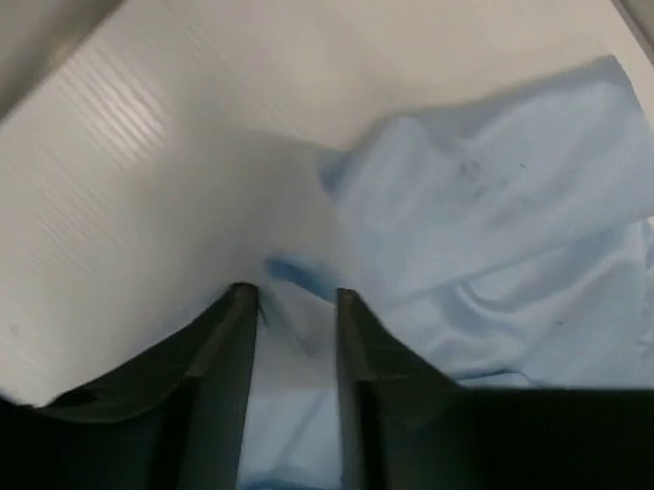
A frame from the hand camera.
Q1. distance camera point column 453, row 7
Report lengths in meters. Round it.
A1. 0.35 m

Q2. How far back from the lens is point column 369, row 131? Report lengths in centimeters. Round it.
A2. 35 cm

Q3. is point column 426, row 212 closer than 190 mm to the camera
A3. no

